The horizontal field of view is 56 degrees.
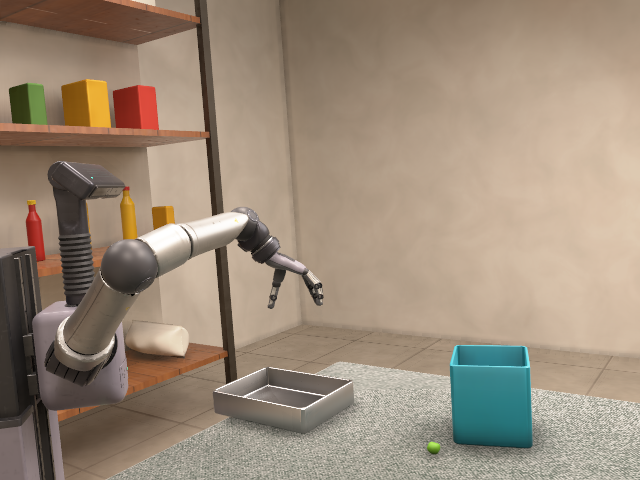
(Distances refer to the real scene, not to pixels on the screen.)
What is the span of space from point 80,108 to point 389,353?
2.623 meters

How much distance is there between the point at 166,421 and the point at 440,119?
2.799 meters

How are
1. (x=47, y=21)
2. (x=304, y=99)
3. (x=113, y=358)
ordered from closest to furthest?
(x=113, y=358), (x=47, y=21), (x=304, y=99)

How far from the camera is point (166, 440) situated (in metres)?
3.072

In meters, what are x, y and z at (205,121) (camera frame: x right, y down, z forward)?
(-0.609, -0.630, 3.204)

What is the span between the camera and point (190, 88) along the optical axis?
170.78 inches

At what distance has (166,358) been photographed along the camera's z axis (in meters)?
3.237

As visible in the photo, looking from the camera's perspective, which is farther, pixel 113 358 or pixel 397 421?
pixel 113 358

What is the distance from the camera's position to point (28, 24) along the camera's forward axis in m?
2.962

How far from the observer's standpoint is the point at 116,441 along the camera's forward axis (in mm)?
3101

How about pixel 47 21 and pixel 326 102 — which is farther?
pixel 326 102

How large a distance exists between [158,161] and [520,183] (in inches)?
97.97

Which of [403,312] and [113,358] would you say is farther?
[403,312]

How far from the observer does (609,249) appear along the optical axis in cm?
388.6

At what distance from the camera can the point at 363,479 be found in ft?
3.061

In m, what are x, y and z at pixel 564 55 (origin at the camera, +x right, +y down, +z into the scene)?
(1.585, -1.196, 3.908)

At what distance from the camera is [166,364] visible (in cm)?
312.4

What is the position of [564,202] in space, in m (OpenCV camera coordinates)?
(1.627, -0.250, 4.012)

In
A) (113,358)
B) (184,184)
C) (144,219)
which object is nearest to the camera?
(113,358)

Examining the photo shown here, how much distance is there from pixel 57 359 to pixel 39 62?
94.44 inches

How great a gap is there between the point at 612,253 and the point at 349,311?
2.108 meters

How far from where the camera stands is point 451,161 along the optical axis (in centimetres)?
443.3

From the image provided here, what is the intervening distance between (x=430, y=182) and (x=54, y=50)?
8.821 feet
